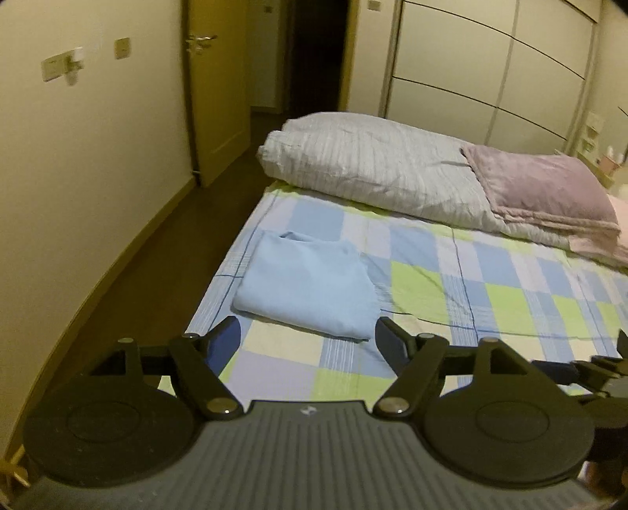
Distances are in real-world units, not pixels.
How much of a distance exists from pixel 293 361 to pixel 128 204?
49.42 inches

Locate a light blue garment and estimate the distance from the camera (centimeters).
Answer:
[310, 283], 59.8 centimeters

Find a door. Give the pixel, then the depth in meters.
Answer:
(216, 86), 1.664 meters

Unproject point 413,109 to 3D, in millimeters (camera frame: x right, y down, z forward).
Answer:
(838, -1100, 2031)

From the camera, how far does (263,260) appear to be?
61.7 centimetres

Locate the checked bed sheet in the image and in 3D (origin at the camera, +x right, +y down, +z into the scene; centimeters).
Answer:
(491,283), at (52.2, 10.1, 70.9)

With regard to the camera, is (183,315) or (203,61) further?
(203,61)

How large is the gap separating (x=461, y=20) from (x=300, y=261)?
7.425 ft

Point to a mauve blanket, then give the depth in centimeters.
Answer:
(542, 188), 82.5 centimeters

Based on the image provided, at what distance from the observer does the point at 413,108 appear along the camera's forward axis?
2.026m

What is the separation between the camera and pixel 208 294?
1.922 feet

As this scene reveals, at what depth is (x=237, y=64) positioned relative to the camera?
1817 mm

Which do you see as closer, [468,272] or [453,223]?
[468,272]

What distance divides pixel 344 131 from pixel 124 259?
3.992ft

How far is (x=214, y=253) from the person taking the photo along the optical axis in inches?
57.42

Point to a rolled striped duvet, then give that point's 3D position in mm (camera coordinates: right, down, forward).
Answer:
(373, 165), at (205, -258, 875)

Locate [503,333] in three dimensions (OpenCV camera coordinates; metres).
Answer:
(0.484, 0.212, 0.579)

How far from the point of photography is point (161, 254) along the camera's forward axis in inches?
55.17

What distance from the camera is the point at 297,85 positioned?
3.171m

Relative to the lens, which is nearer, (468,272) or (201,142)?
(468,272)

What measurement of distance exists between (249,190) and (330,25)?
2.137 meters

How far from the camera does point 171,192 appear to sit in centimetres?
164.0
